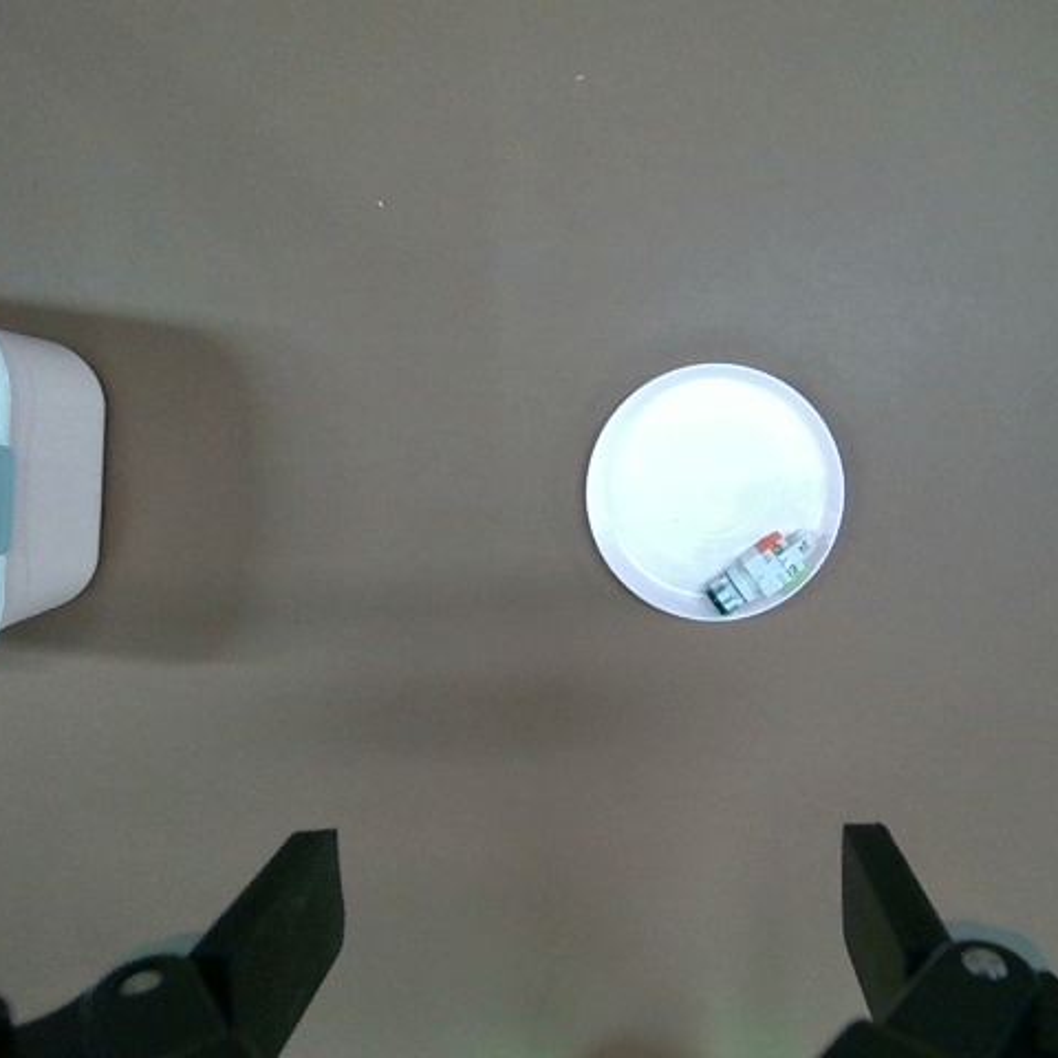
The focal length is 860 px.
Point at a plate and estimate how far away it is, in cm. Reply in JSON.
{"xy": [715, 461], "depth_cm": 62.1}
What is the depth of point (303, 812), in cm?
65.9
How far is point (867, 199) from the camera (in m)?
0.601
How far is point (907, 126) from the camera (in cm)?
59.5
